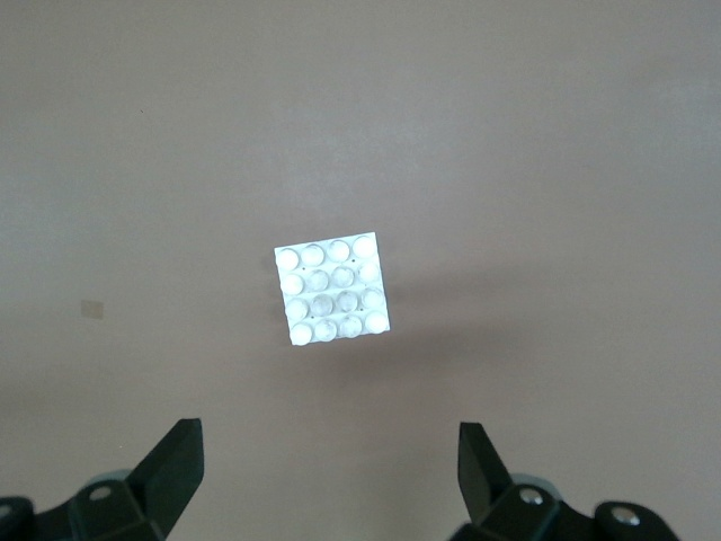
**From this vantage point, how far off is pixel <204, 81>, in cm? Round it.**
Its depth is about 54 centimeters.

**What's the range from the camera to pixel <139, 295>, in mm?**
Estimated at 571 millimeters.

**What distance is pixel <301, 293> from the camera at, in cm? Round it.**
I'd estimate 54 centimeters.

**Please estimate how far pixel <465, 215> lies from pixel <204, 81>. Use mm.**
About 366 millimeters, straight-line.

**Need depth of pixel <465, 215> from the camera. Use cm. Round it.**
The depth is 55 centimeters.

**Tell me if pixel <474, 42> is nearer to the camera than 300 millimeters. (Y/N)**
N

